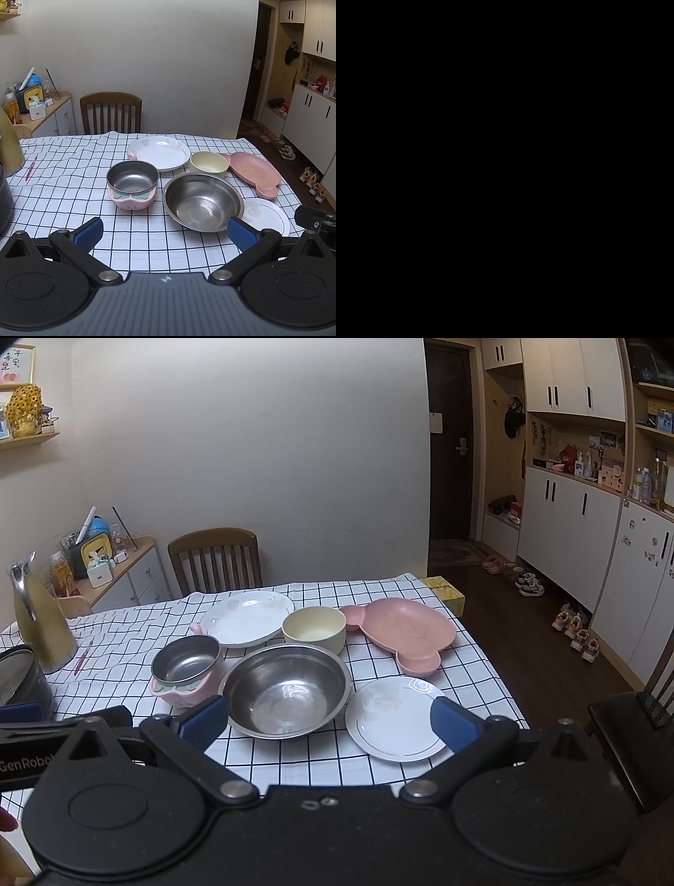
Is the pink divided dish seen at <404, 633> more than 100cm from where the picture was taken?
No
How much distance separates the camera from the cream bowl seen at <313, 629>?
60.4cm
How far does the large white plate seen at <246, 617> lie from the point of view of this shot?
68.6cm
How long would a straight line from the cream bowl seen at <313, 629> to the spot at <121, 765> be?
55.0cm
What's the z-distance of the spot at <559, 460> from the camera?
172.9cm
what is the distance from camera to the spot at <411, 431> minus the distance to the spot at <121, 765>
107.3cm
